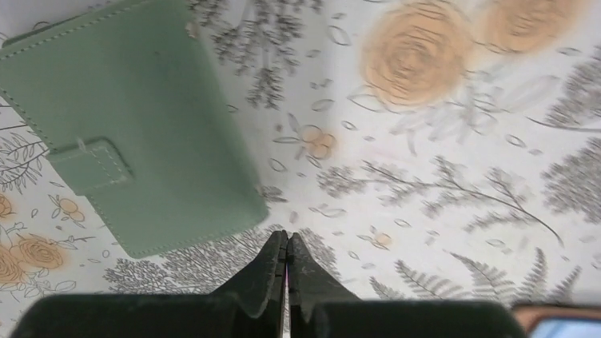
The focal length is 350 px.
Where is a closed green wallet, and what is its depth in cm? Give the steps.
Pixel: (125, 128)
Endpoints: (52, 165), (223, 96)
Span in pixels = √((223 − 52)² + (165 − 96)²) = 184 px
Real span ≈ 7.9 cm
Depth = focal length × real span / span in pixels = 350 × 7.9 / 184 = 15.0 cm
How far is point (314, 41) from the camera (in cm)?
13.2
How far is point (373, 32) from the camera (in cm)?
12.8
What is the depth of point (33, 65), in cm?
12.7
